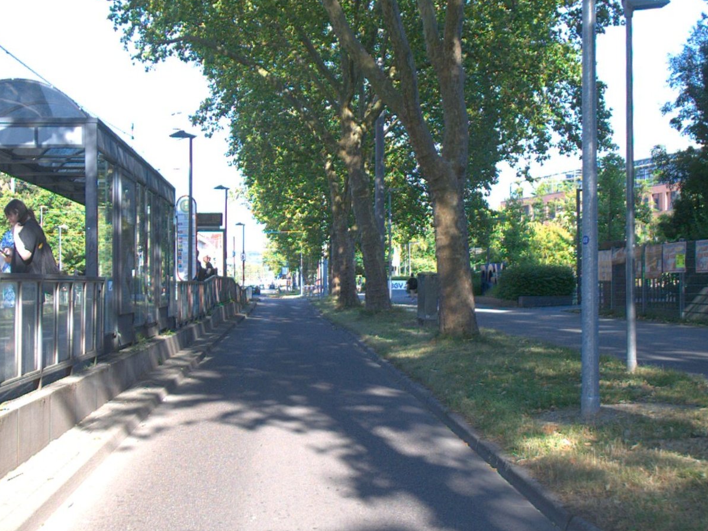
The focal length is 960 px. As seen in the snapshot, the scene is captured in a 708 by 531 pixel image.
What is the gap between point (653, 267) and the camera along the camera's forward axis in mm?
25926

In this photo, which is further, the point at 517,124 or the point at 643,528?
the point at 517,124

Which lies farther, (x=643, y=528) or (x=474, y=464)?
(x=474, y=464)

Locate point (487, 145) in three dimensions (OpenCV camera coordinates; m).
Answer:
(5.89, -5.06, 42.84)

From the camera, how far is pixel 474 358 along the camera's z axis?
47.9ft

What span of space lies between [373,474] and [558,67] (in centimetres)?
2143

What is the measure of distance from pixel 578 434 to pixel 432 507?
2187 millimetres

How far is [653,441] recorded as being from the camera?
7.48 m

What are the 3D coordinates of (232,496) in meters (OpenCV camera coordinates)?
(-0.86, 1.55, 6.68)

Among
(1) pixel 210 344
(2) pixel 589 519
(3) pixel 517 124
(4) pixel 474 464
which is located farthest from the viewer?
(3) pixel 517 124

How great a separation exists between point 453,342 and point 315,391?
4597mm

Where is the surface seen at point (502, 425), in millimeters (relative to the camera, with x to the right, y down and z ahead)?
(1388, 1425, 9001)

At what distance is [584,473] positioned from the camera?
22.1 feet

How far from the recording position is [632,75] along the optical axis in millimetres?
12588

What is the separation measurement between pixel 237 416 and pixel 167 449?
2.09m

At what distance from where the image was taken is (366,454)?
8.32 m

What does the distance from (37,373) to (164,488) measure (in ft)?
5.93

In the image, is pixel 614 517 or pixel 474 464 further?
pixel 474 464

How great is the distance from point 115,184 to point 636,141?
266 inches

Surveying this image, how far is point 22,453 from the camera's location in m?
6.94

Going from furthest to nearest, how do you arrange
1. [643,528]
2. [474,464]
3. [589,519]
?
[474,464]
[589,519]
[643,528]

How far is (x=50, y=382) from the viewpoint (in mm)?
8283

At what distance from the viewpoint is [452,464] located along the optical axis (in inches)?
318
